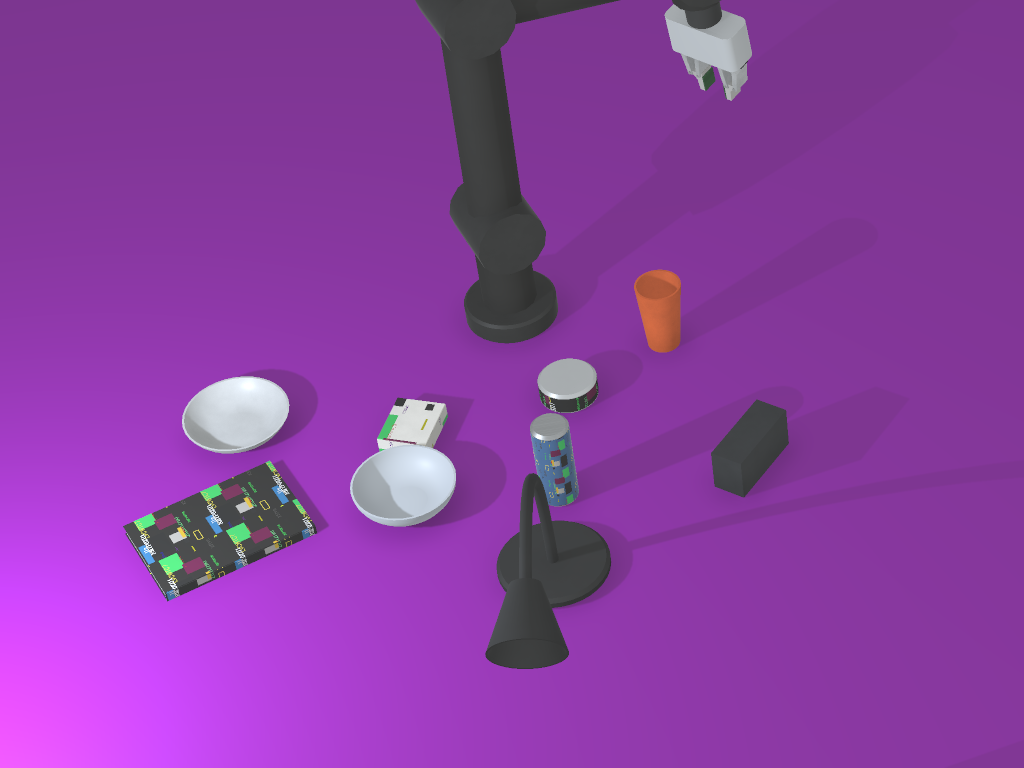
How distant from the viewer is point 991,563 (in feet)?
12.268

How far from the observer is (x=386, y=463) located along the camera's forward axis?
3989mm

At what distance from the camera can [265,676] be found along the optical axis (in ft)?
12.310

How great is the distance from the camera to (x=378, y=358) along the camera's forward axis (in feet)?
13.753

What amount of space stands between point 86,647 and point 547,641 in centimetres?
72.6

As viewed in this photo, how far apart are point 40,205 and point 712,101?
108.8 cm

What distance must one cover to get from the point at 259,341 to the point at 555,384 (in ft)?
1.601

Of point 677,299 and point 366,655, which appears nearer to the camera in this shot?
point 366,655

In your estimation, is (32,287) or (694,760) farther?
(32,287)

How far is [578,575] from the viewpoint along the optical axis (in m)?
3.791

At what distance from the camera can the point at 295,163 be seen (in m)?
4.566

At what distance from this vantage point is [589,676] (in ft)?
12.077

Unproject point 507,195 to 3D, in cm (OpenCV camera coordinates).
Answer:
(-0.6, -26.7, 403.6)

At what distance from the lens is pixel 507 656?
11.311 ft

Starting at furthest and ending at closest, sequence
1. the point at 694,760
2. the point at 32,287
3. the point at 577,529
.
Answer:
the point at 32,287
the point at 577,529
the point at 694,760

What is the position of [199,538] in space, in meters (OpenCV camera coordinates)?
(-0.432, 0.213, 3.937)

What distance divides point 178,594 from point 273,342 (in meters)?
0.517
